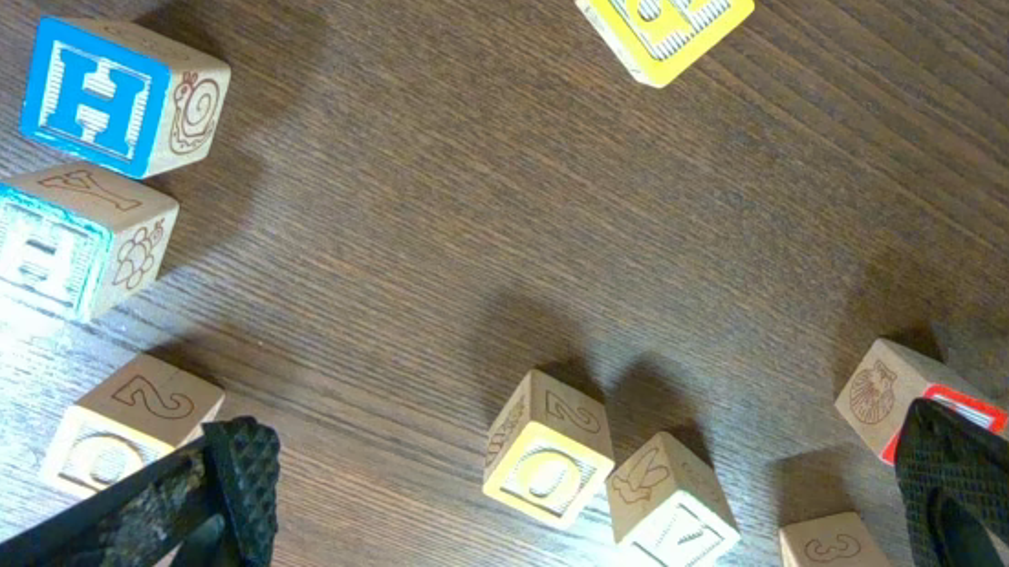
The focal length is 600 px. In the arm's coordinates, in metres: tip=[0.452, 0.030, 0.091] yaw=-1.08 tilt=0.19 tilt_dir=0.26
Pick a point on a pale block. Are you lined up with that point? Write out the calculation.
Pale block: pixel (141, 412)
Where the gripper would land: (552, 261)
Offset right in the image ≈ -0.121 m
Offset up in the image ≈ -0.038 m
Image right, in the arm's axes = (cos(yaw), sin(yaw)) = (cos(-1.08), sin(-1.08)) = (0.471, -0.882)
Image up, in the arm's axes = (-sin(yaw), cos(yaw)) = (0.882, 0.471)
Move = offset right × image right + offset up × image up = -0.121 × (0.471, -0.882) + (-0.038) × (0.882, 0.471) = (-0.091, 0.089) m
Goal = tip + move = (0.452, 0.030) + (-0.091, 0.089) = (0.361, 0.119) m
Distance to move = √((-0.091)² + 0.089²) = 0.127 m
Lined up (within 0.02 m)? 0.127 ≥ 0.02, so no
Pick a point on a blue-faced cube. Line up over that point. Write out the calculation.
Blue-faced cube: pixel (77, 225)
Where the gripper would land: (552, 261)
Offset right in the image ≈ -0.121 m
Offset up in the image ≈ 0.020 m
Image right, in the arm's axes = (cos(yaw), sin(yaw)) = (cos(-1.08), sin(-1.08)) = (0.471, -0.882)
Image up, in the arm's axes = (-sin(yaw), cos(yaw)) = (0.882, 0.471)
Move = offset right × image right + offset up × image up = -0.121 × (0.471, -0.882) + 0.020 × (0.882, 0.471) = (-0.039, 0.116) m
Goal = tip + move = (0.452, 0.030) + (-0.039, 0.116) = (0.413, 0.146) m
Distance to move = √((-0.039)² + 0.116²) = 0.122 m
Lined up before moving (within 0.02 m)? 0.122 ≥ 0.02, so no
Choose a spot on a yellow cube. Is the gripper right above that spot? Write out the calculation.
Yellow cube: pixel (663, 0)
Where the gripper would land: (552, 261)
Offset right in the image ≈ 0.025 m
Offset up in the image ≈ 0.075 m
Image right, in the arm's axes = (cos(yaw), sin(yaw)) = (cos(-1.08), sin(-1.08)) = (0.471, -0.882)
Image up, in the arm's axes = (-sin(yaw), cos(yaw)) = (0.882, 0.471)
Move = offset right × image right + offset up × image up = 0.025 × (0.471, -0.882) + 0.075 × (0.882, 0.471) = (0.078, 0.013) m
Goal = tip + move = (0.452, 0.030) + (0.078, 0.013) = (0.530, 0.043) m
Distance to move = √(0.078² + 0.013²) = 0.079 m
Lined up (within 0.02 m)? 0.079 ≥ 0.02, so no
